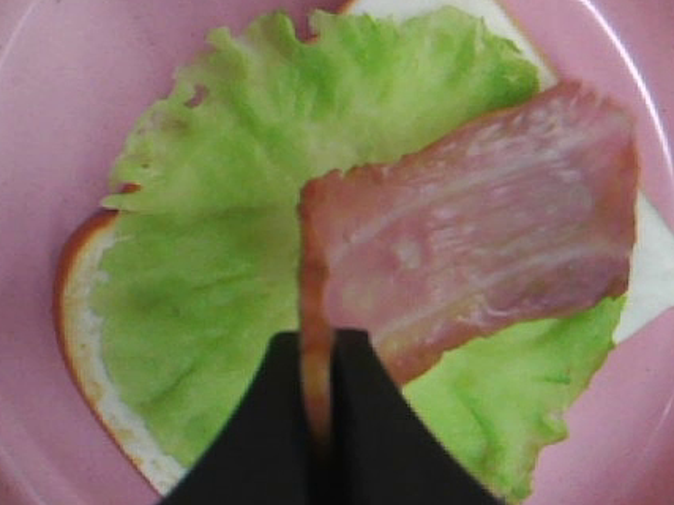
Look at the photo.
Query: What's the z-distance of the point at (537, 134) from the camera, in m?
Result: 0.16 m, roughly.
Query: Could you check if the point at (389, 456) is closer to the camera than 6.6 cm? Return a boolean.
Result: False
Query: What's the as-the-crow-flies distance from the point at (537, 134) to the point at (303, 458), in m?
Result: My estimate is 0.10 m.
